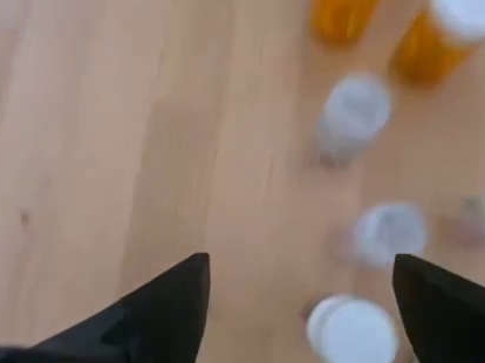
### Is my end effector aligned on the orange bottle at column 340, row 16 inside 0.048m? (Y/N)
N

### How far are the fingers' ends from the white cap at column 472, row 19?
0.176m

### How far does the TCP still need to travel forward to reach the level of the orange bottle at column 340, row 16?
0.176m

